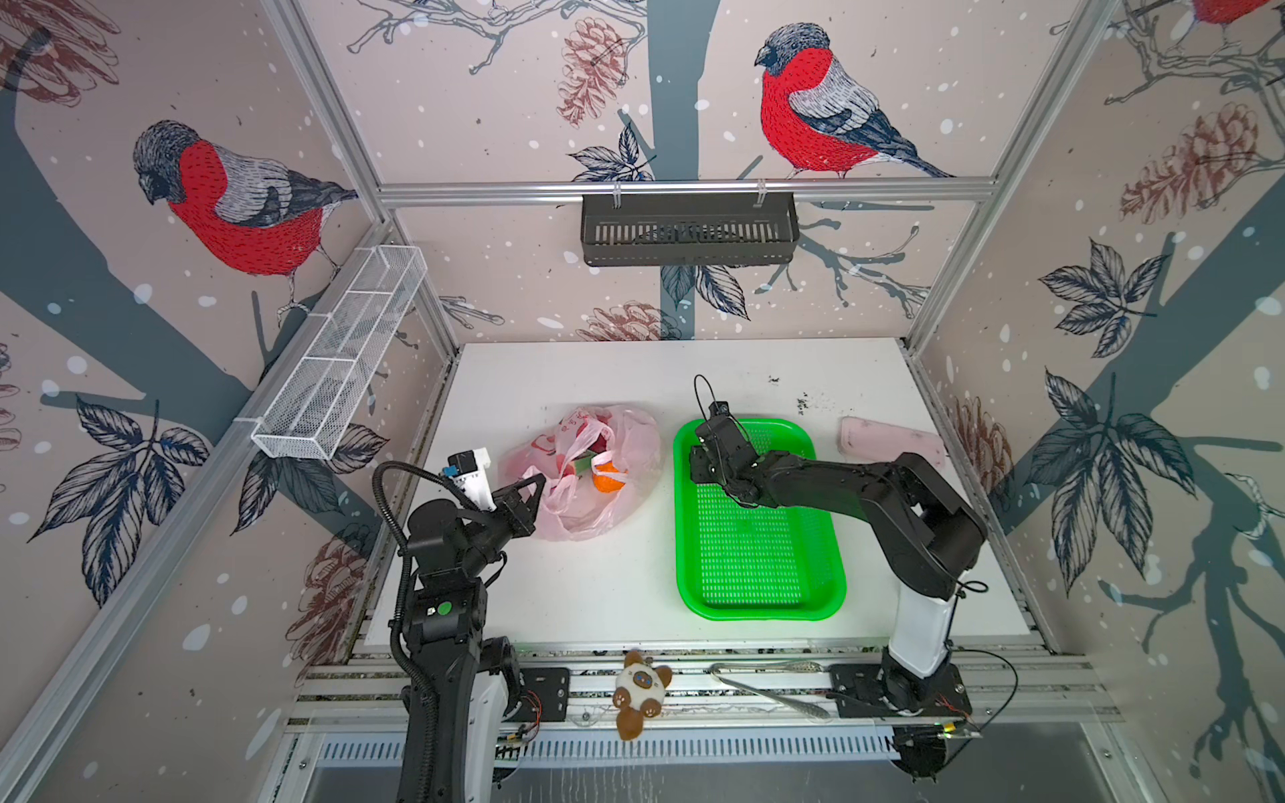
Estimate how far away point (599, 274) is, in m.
1.150
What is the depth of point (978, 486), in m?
1.038
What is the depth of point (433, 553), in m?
0.561
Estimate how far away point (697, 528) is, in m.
0.925
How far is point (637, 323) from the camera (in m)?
1.256
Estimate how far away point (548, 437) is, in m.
0.965
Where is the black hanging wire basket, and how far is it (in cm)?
(618, 229), 97.4 cm
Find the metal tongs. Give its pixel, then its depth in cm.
(805, 667), 77.1 cm
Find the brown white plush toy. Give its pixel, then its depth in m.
(642, 686), 0.725 m
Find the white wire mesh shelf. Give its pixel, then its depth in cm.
(368, 306), 88.9 cm
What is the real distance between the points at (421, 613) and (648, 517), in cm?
46.2
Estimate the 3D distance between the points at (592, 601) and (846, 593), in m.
0.424
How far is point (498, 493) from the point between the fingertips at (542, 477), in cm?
8.6
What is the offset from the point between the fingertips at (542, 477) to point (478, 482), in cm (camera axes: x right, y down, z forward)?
-6.7, -1.0, -9.2
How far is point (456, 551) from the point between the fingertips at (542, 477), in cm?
19.4
